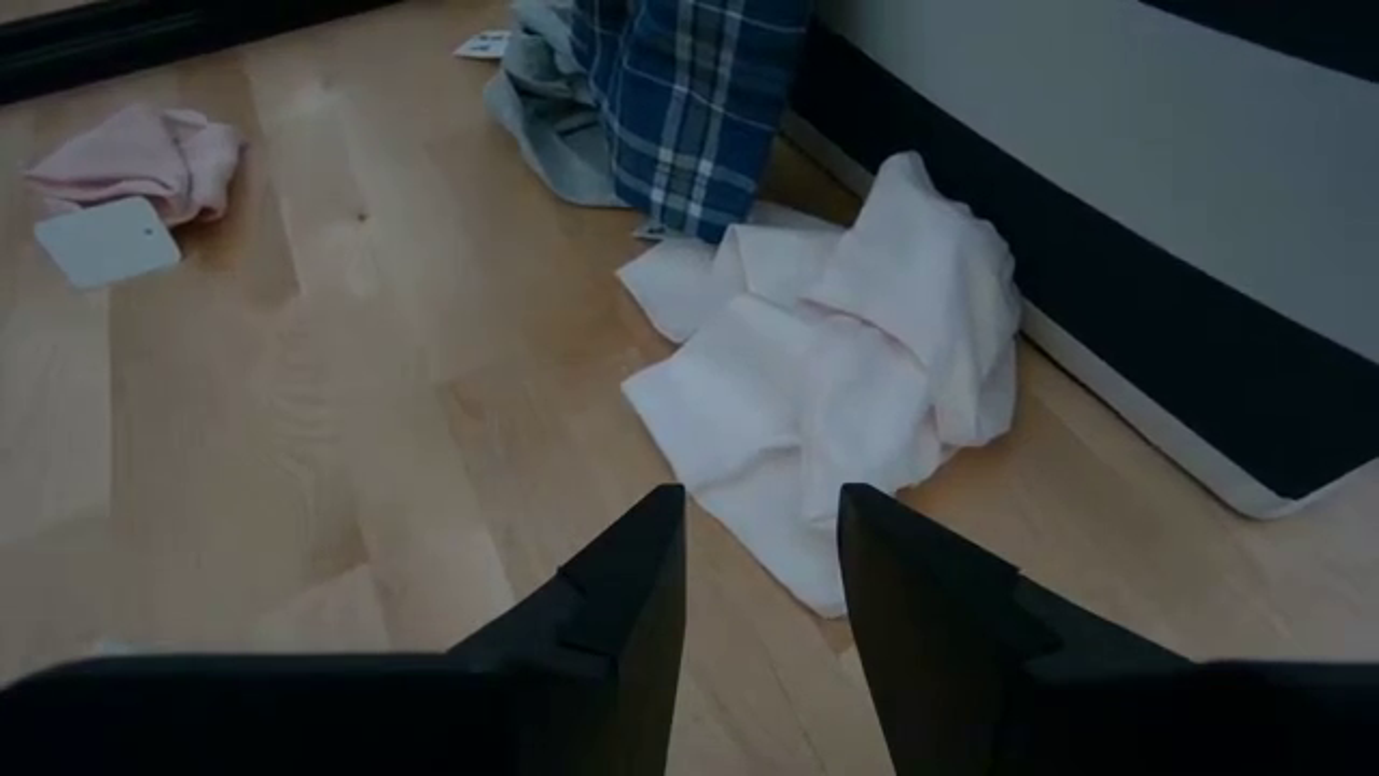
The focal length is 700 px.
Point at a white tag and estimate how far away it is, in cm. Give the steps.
Position in the image: (108, 240)
Opposite edges: (97, 207), (117, 279)
Span in pixels = sqrt((117 - 97)**2 + (279 - 207)**2) = 75 px
Real span ~ 3.5 cm
Distance from the camera = focal length * real span / span in pixels = 700 * 3.5 / 75 = 32.7 cm
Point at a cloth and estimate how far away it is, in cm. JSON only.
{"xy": [834, 378], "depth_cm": 23.7}
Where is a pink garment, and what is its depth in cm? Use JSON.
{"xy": [160, 154], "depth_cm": 36.9}
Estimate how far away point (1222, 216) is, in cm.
19.3
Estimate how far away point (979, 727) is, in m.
0.064
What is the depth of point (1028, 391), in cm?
28.7
